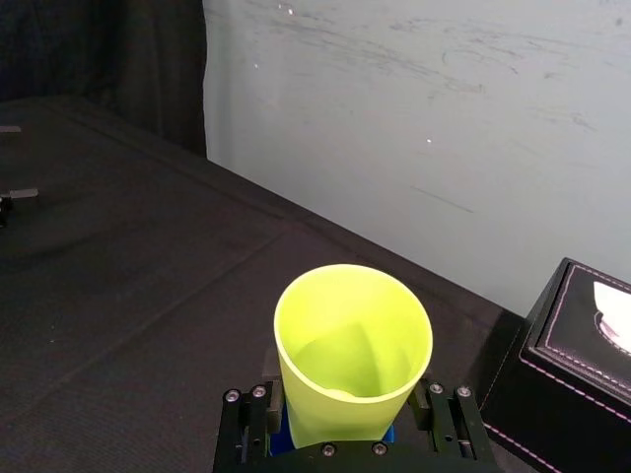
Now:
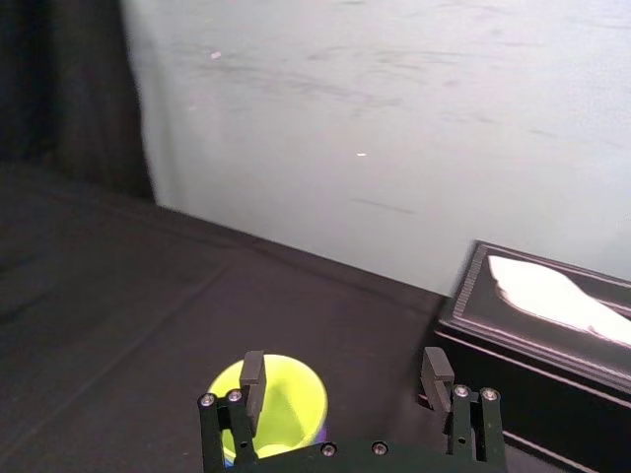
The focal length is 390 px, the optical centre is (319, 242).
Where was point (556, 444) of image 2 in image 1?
out of view
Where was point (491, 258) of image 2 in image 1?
[595, 285]
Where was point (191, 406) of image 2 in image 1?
[227, 384]
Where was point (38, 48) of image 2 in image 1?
out of view
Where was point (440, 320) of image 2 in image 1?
[526, 346]
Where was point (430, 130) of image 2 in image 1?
[513, 125]
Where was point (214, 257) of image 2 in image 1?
[264, 226]
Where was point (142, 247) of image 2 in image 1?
[191, 204]
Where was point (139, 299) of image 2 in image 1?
[183, 258]
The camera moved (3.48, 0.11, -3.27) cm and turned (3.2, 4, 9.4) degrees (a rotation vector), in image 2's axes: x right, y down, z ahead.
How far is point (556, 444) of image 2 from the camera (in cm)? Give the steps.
Same point in image 1: out of view, so can't triangulate
Depth by eye: about 27.0 cm
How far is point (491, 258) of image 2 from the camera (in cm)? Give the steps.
Same point in image 1: (595, 285)
Lens distortion: small
Corrected for the turn = (595, 285) rotated by (-3.2, -4, -9.4) degrees = (562, 263)
Disparity in x = 562 - 491 = 71 px
Pixels from centre = 562 - 319 = 243 px
Depth = (focal length * move right - pixels from centre * move ahead) / disparity = (390 * 3.48 - 243 * (-3.27)) / 71 = (1357.2 - (-794.61)) / 71 = 2151.81 / 71 = 30.3 cm
